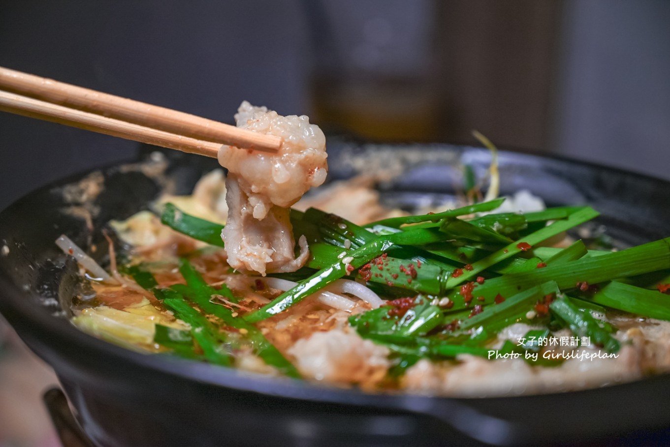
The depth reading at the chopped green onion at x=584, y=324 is 19.0 cm.
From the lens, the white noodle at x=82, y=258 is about 23.2 cm away.
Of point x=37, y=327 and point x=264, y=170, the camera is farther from point x=264, y=170.
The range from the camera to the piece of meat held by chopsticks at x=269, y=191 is 20.0 cm.
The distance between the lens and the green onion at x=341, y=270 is 20.8 cm.
